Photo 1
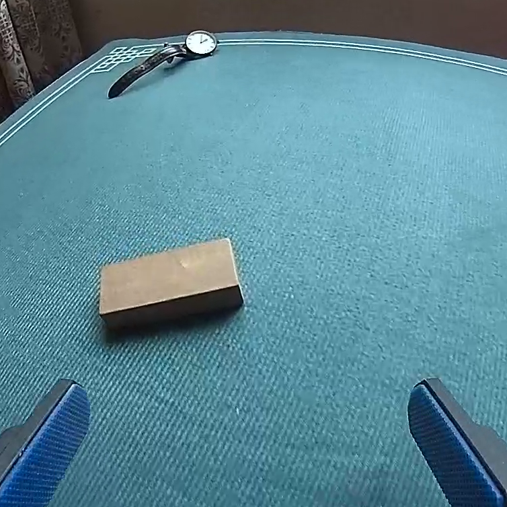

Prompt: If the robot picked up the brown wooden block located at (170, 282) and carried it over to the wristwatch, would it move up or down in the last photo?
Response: up

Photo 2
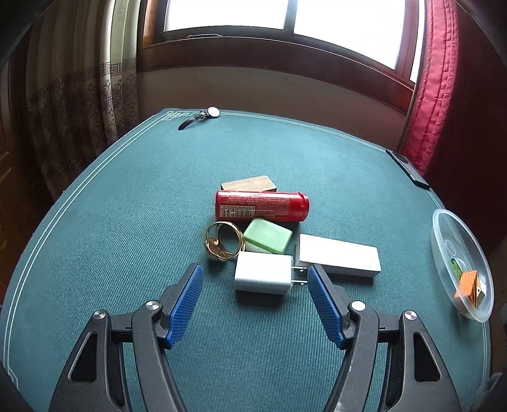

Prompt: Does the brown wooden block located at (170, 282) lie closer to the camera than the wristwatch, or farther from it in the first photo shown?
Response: closer

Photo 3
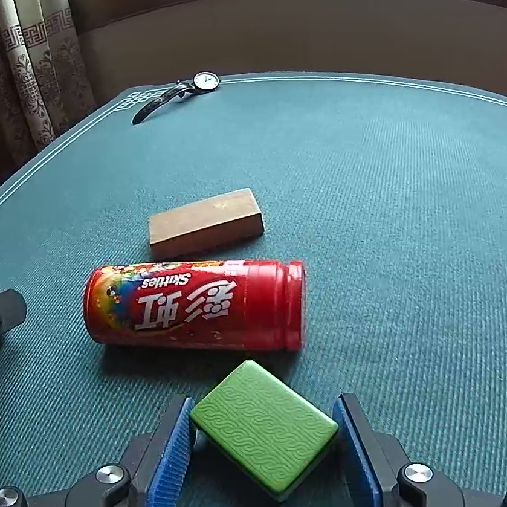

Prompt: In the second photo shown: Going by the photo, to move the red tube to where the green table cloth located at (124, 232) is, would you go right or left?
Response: left

